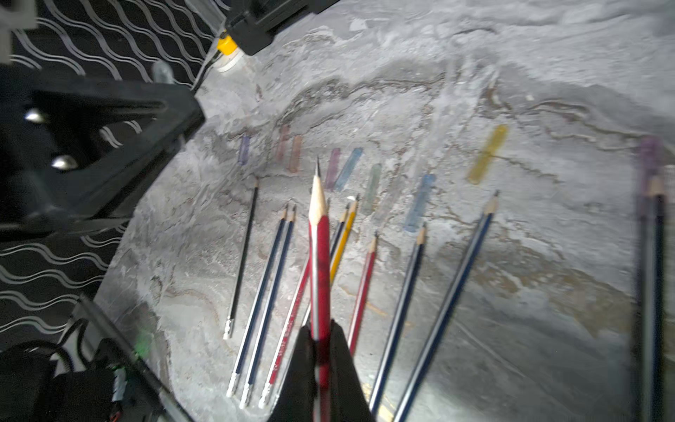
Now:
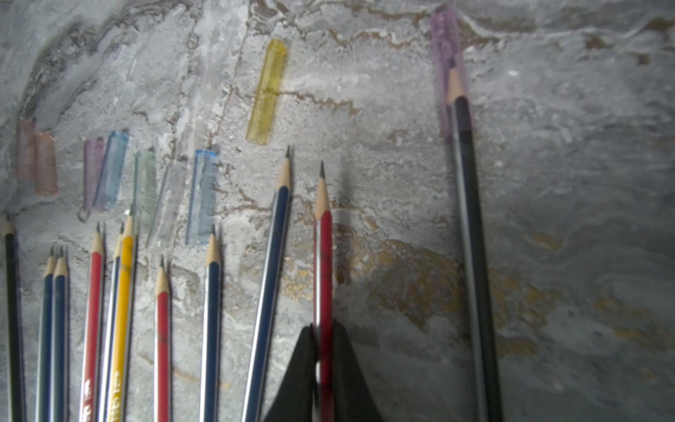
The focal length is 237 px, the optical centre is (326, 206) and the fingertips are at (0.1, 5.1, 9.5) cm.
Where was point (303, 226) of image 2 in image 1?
[498, 242]
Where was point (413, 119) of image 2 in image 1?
[609, 199]
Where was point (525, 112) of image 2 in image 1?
out of view
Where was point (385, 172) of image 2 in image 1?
[577, 226]
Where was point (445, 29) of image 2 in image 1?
[652, 149]
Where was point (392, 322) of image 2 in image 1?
[567, 323]
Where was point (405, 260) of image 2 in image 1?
[585, 286]
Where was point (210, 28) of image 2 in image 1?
[443, 105]
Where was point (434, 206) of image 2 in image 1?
[618, 258]
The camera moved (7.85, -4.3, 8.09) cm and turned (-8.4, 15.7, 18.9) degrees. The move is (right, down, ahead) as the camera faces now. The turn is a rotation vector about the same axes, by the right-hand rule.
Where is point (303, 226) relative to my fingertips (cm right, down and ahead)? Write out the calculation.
Same point in image 1: (498, 242)
Lens distortion: small
Without the rotation = (498, 242) rotated by (8.4, -15.7, -18.9) degrees = (412, 165)
Disparity in x = 412 − 303 = 109 px
Pixels from centre = 412 − 326 = 86 px
Depth = (focal length × move right − pixels from centre × move ahead) / disparity = (237 × 7.85 − 86 × 8.09) / 109 = (1860.45 − 695.74) / 109 = 1164.71 / 109 = 10.7 cm
Right of the camera = (x − centre x) × depth / focal length = (303 − 326) × 10.7 / 237 = -1.0 cm
Down from the camera = (y − centre y) × depth / focal length = (226 − 206) × 10.7 / 237 = 0.9 cm
Offset = (right, down, depth) − fingertips = (-1.0, 0.9, 10.7) − (0.1, 5.1, 9.5) = (-1.1, -4.2, 1.2) cm
If I closed now, would that point be between the fingertips? no
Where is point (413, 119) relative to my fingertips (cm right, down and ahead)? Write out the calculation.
Same point in image 1: (609, 199)
Lens distortion: small
Without the rotation = (609, 199) rotated by (8.4, -15.7, -18.9) degrees = (477, 104)
Disparity in x = 477 − 413 = 64 px
Pixels from centre = 477 − 326 = 151 px
Depth = (focal length × move right − pixels from centre × move ahead) / disparity = (237 × 7.85 − 151 × 8.09) / 64 = (1860.45 − 1221.59) / 64 = 638.86 / 64 = 10.0 cm
Right of the camera ≈ 3.7 cm
Down from the camera ≈ -3.4 cm
Offset = (right, down, depth) − fingertips = (3.7, -3.4, 10.0) − (0.1, 5.1, 9.5) = (3.6, -8.5, 0.5) cm
If I closed now, would that point be between the fingertips? no
